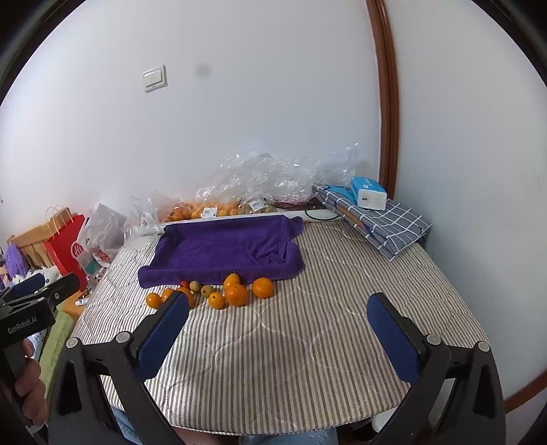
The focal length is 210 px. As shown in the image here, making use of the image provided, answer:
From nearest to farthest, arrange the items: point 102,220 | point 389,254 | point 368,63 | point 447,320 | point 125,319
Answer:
point 447,320
point 125,319
point 389,254
point 368,63
point 102,220

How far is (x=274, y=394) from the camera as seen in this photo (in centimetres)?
23.0

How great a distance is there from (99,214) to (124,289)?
37.6 centimetres

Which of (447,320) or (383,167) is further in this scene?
(383,167)

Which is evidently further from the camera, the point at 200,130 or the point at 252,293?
the point at 200,130

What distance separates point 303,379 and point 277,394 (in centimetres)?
4.3

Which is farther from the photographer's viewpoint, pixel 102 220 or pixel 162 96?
pixel 102 220

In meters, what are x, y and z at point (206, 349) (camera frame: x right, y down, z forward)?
(-0.118, 0.192, 0.295)

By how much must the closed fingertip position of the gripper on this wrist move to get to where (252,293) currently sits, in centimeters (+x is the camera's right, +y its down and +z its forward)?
(-5.1, 8.3, 27.0)

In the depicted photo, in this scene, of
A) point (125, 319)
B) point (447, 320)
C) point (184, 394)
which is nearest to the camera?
point (184, 394)

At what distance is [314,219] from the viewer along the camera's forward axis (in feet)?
1.952

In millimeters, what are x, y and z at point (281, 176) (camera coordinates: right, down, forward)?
(14, -183, 670)

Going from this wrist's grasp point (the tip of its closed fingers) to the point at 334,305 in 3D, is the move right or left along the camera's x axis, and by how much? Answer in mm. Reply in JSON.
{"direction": "right", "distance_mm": 104}

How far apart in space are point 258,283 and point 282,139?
19.35 inches

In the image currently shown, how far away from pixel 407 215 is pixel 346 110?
1.332 feet

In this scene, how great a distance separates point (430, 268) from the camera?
0.396 meters

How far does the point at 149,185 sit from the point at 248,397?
0.758m

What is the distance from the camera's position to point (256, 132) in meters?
0.637

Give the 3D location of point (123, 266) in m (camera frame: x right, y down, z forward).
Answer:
(-0.449, 0.098, 0.488)

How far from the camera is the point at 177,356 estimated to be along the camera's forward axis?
27.8 centimetres

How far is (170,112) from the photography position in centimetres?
56.1

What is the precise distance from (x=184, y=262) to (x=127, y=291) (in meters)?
0.175

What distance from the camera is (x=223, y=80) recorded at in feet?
1.749

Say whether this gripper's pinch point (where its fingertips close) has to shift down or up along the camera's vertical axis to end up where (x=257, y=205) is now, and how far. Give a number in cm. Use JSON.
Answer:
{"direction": "up", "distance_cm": 11.8}

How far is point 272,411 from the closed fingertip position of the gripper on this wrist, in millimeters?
218

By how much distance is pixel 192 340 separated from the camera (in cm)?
30.8

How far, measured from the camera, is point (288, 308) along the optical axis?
36.3 centimetres
